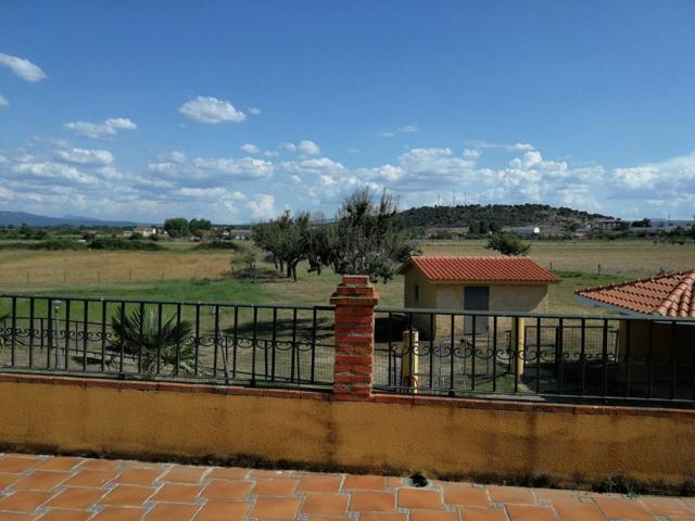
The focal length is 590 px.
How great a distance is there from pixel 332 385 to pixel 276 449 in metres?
0.65

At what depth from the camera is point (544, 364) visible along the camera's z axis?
1547 cm

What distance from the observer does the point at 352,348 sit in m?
4.41

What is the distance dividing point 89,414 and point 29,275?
40.2 m

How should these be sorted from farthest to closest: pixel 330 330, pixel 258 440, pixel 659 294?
pixel 330 330 → pixel 659 294 → pixel 258 440

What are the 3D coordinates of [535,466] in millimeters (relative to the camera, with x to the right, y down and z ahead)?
(1366, 1492, 4293)

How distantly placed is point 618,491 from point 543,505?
2.16 ft

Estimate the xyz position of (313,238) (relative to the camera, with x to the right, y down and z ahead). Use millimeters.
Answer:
(-1945, -1266, 33656)

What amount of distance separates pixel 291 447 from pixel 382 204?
21.8 metres

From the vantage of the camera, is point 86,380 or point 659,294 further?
point 659,294

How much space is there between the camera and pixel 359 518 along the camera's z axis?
12.2 feet

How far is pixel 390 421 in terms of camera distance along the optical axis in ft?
14.4

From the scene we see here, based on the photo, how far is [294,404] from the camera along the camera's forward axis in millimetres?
4473

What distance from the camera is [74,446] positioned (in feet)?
15.4

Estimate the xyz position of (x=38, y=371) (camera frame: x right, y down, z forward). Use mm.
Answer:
(-2528, 911, 4844)

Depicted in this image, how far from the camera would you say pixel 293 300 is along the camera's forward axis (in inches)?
1217

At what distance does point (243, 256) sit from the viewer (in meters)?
49.3

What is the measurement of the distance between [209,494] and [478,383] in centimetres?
840

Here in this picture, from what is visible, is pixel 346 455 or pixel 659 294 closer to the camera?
pixel 346 455

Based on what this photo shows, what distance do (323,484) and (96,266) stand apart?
49.3 meters

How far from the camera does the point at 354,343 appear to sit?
440cm

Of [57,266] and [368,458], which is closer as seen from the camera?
[368,458]

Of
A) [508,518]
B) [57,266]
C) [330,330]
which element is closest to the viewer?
[508,518]
